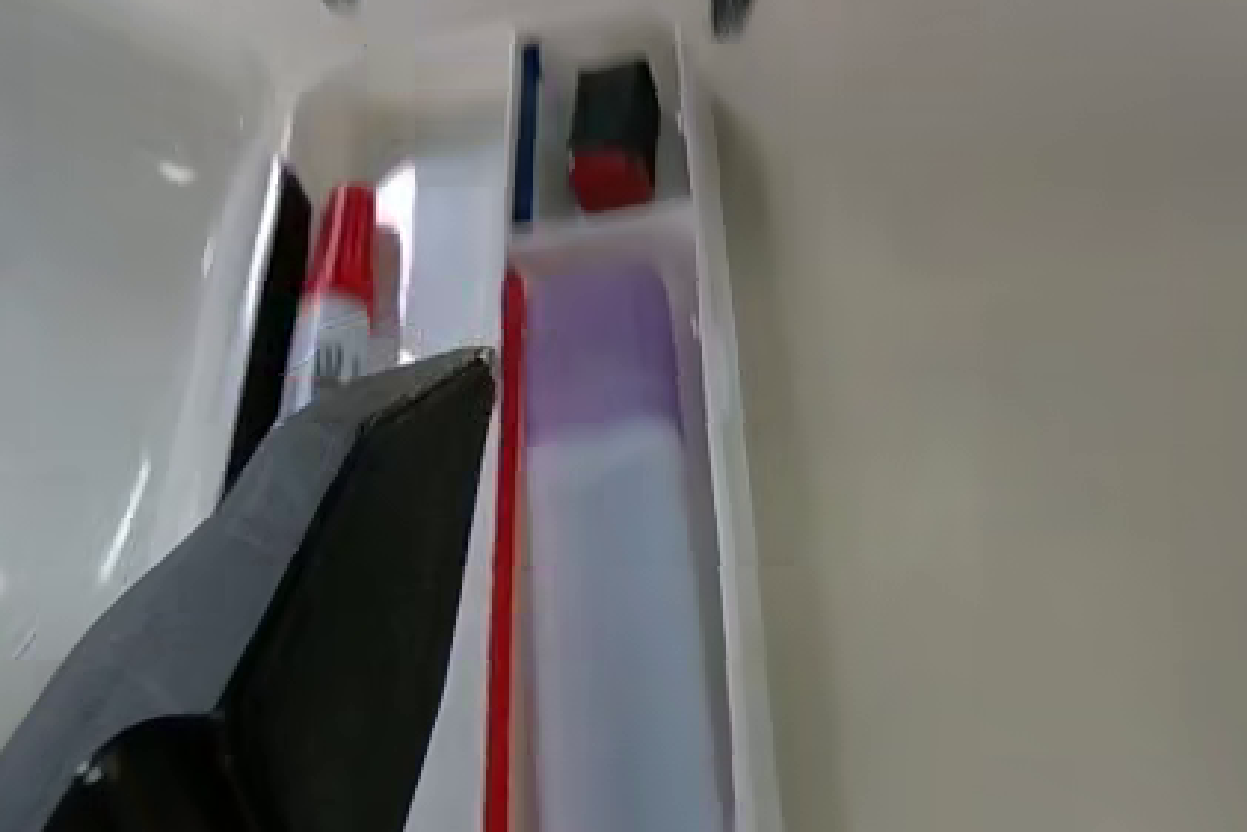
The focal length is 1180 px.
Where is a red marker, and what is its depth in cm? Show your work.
Position in the image: (330, 356)
Opposite edges: (302, 297), (372, 308)
Apparent size = √((372 − 302)² + (308 − 297)²) = 71 px
Actual size ≈ 1.3 cm
Distance from the camera = focal length × actual size ÷ apparent size = 1180 × 1.3 ÷ 71 = 21.6 cm
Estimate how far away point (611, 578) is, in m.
0.192
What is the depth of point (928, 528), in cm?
19.2
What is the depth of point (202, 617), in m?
0.063
